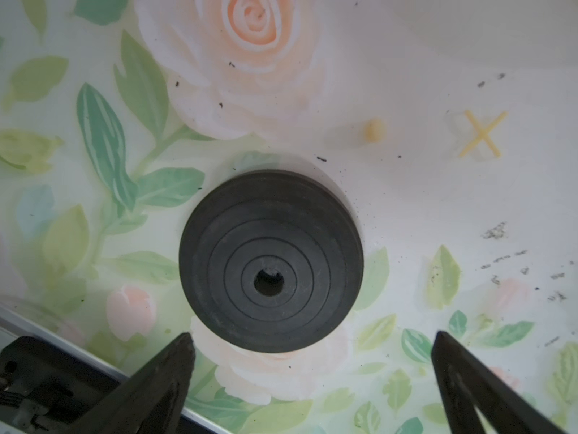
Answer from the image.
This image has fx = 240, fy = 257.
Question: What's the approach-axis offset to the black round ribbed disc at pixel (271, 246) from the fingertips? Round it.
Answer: 5 centimetres.

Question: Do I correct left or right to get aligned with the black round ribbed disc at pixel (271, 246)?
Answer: Left.

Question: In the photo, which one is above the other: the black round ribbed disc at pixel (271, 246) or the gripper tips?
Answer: The black round ribbed disc at pixel (271, 246).

